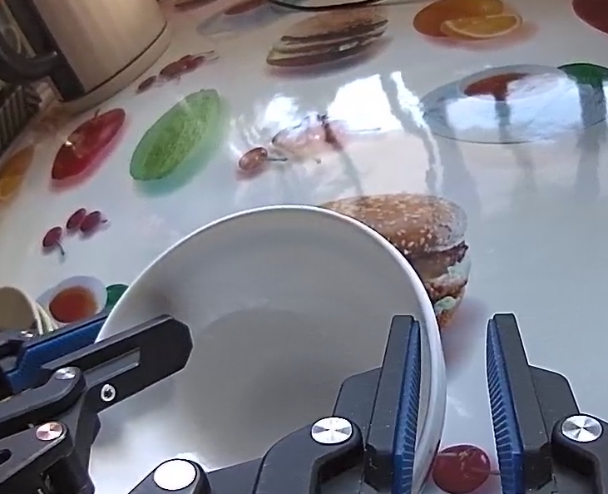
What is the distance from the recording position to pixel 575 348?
0.160 m

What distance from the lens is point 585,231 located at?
7.22 inches

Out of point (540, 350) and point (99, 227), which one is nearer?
point (540, 350)

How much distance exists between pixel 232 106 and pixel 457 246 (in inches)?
8.09

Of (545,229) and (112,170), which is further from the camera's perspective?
(112,170)

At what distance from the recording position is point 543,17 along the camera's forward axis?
11.04 inches

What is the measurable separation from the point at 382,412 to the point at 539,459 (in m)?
0.028

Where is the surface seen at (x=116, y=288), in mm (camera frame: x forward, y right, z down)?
(284, -111, 25)

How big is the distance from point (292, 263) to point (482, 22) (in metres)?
0.240

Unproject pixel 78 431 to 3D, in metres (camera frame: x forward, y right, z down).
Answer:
(0.112, -0.058, 0.045)

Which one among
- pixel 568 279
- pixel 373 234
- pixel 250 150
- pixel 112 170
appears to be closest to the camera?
pixel 373 234

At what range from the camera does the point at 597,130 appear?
210mm

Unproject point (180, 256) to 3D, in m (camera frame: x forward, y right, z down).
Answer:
(0.167, -0.041, 0.004)

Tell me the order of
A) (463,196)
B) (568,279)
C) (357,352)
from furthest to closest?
(463,196) → (568,279) → (357,352)

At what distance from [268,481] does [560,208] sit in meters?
0.176

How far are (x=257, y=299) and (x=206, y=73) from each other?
11.29 inches

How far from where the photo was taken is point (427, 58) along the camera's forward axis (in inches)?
11.65

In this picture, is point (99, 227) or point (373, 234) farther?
point (99, 227)

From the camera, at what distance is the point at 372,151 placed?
0.263 metres

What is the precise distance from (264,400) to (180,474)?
9.9 centimetres

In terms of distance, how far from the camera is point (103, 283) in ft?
0.957

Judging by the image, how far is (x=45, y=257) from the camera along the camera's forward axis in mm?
339

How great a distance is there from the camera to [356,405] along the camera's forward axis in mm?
91
